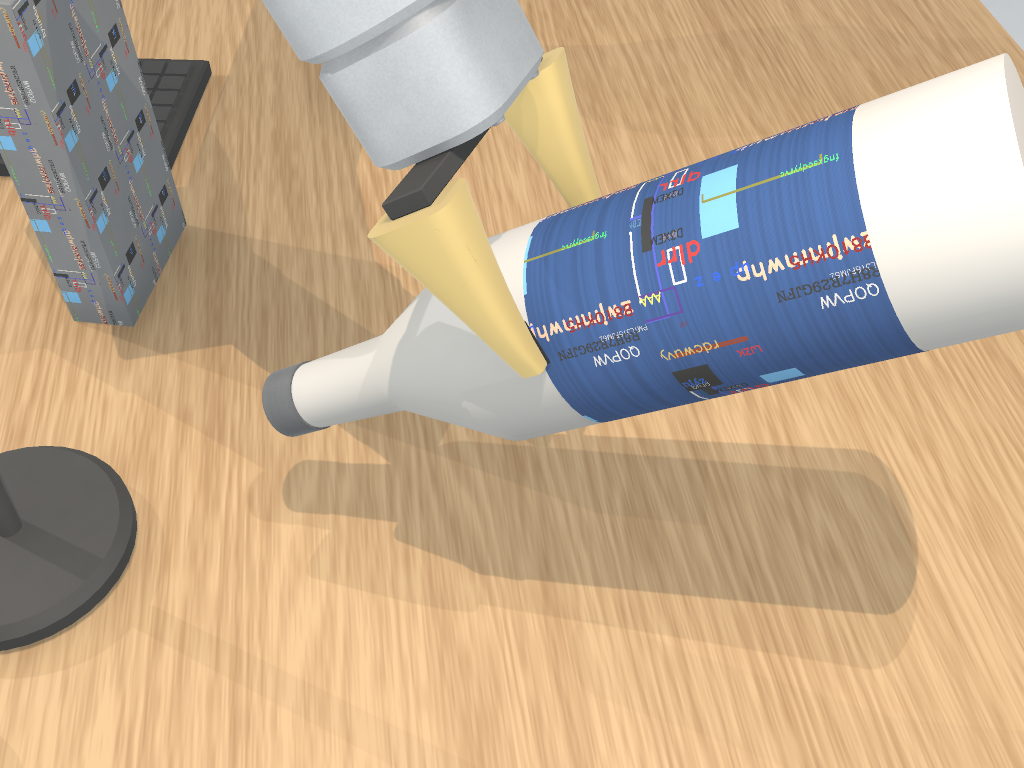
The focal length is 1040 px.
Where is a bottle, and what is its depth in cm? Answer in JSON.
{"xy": [725, 275], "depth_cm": 30.3}
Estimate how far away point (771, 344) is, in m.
0.308
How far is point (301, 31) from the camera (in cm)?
29.9
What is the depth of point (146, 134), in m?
0.602
